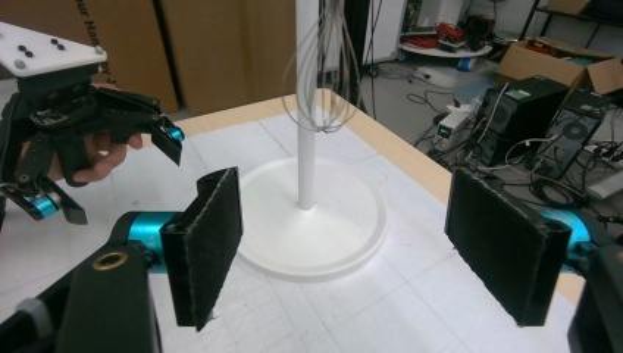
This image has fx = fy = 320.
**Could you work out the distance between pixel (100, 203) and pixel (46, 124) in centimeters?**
19 cm or so.

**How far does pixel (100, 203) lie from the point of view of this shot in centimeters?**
Close to 42 cm.

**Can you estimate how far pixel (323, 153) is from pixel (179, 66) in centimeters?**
~147 cm

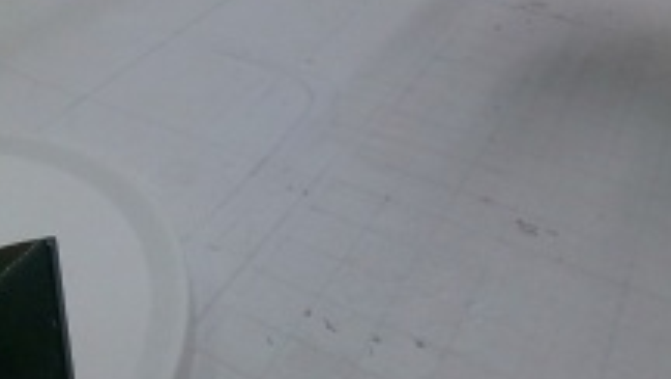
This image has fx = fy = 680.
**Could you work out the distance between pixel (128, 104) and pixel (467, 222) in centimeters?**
17 cm or so.

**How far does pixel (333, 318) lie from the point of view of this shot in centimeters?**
Close to 23 cm.

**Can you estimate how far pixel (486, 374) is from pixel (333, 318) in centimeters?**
~5 cm

